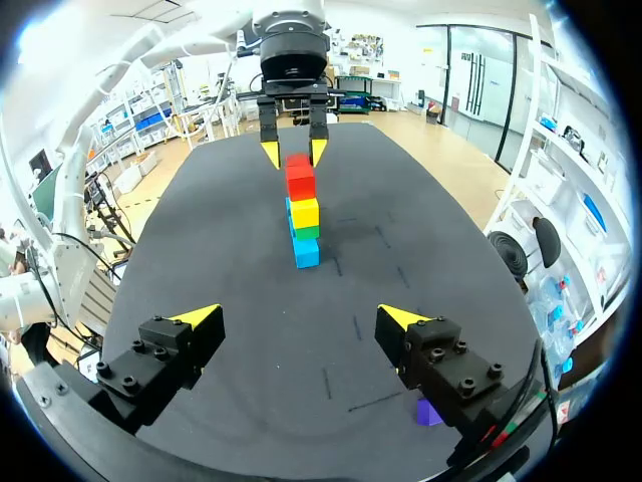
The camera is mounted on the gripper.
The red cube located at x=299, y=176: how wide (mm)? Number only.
30
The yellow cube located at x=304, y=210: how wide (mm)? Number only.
29
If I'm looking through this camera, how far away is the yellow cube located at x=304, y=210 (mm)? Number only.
234
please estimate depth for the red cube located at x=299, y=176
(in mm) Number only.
221
